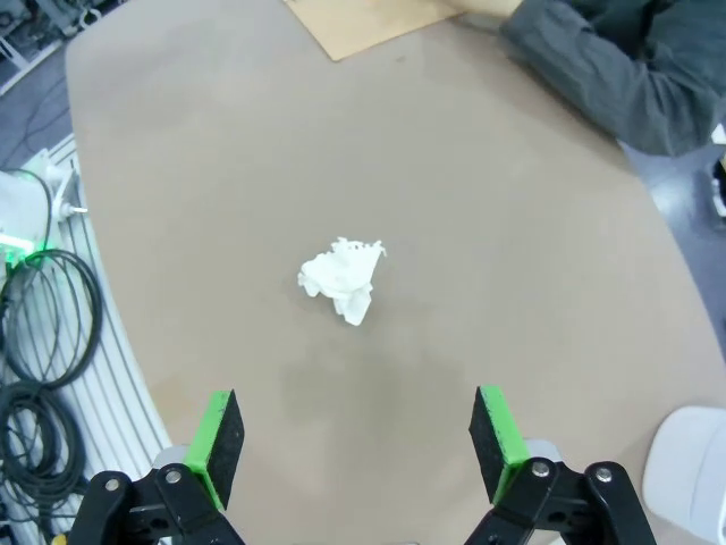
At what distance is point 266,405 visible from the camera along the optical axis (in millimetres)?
368

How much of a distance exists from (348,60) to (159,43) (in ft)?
0.896

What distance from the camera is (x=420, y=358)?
0.374 m

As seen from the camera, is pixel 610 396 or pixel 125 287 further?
pixel 125 287

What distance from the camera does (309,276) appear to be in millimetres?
364

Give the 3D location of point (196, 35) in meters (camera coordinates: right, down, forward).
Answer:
(-0.223, -0.325, 0.449)

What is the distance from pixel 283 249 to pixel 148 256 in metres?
0.151

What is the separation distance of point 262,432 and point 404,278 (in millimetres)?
199

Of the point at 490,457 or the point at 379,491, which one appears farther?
the point at 379,491

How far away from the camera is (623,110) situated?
34.6 cm

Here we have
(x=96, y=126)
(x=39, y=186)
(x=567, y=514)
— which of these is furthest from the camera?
(x=39, y=186)

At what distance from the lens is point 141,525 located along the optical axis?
0.077 metres

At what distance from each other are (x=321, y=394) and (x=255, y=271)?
133 millimetres

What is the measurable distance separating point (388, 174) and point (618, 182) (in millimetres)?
268

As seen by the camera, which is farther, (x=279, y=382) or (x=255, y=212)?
(x=255, y=212)

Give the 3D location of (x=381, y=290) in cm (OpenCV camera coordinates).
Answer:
(1.6, 1.0, 38.6)

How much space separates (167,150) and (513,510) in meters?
0.472

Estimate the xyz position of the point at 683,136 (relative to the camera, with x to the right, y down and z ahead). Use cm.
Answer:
(36.6, -16.4, 35.0)

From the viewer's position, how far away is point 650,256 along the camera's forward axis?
1.266ft

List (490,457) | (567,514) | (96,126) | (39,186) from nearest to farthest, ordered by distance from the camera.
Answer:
(567,514)
(490,457)
(96,126)
(39,186)

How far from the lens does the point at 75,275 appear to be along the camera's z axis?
0.531 m

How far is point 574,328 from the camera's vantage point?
14.75 inches

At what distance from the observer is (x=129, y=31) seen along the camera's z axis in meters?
0.460
